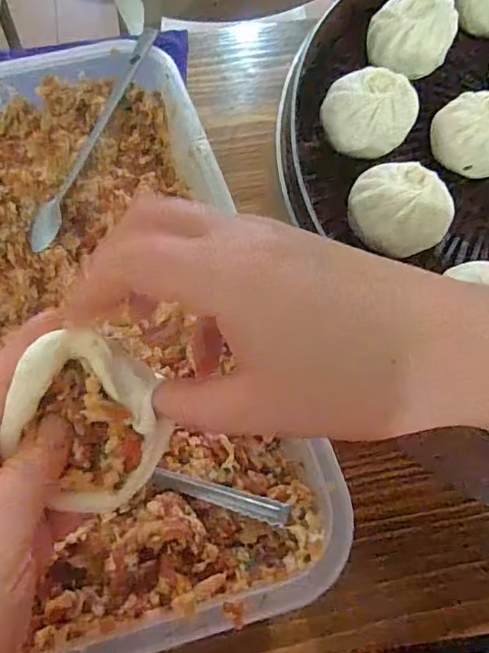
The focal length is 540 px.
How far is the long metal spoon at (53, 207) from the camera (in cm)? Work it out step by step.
Opposite edges: (145, 29), (33, 252)
Physical size parallel to the image plane ≈ 17.7 cm
Size in the image = √((145 - 33)² + (252 - 29)²) = 250 px
Distance from the camera = focal length × physical size / size in the image = 540 × 17.7 / 250 = 38.2 cm
